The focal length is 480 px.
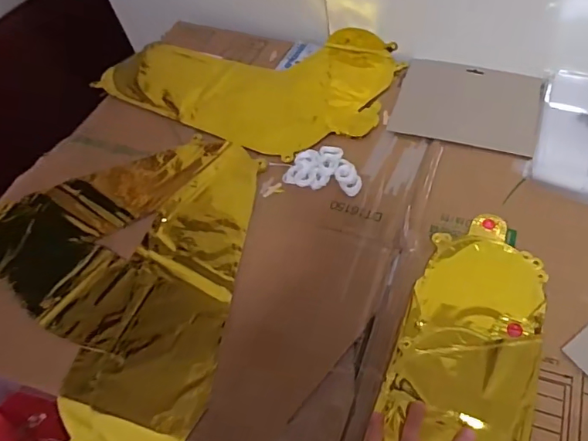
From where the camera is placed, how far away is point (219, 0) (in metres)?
1.129

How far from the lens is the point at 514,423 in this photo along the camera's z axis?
0.405m

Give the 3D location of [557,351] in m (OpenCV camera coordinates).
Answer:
(0.260, 0.130, 0.438)

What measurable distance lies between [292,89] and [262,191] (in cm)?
21.9

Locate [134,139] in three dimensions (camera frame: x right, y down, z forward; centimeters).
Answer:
(-21.6, -11.4, 72.9)

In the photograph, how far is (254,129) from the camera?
0.696 meters

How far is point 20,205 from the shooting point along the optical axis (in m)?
0.667

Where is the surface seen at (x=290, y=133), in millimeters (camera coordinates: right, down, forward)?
(0, -125, 701)

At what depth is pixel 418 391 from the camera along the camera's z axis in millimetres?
443

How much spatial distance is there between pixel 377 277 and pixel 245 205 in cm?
18.5

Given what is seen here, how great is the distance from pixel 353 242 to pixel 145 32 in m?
0.759

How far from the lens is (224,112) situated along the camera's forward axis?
2.338ft

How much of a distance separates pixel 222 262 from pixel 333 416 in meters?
0.206

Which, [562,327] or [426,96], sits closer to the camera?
[562,327]

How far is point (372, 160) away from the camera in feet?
2.016

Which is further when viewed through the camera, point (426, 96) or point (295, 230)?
point (426, 96)

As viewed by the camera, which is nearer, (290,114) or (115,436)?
(115,436)

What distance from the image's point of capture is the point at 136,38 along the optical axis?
1.061 meters

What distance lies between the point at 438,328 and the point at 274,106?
416 millimetres

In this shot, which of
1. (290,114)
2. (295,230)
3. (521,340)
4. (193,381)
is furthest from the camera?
(290,114)

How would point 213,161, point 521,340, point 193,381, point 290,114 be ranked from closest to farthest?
point 521,340 → point 193,381 → point 213,161 → point 290,114

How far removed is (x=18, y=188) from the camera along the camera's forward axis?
696 mm

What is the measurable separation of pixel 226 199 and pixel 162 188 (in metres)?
0.085
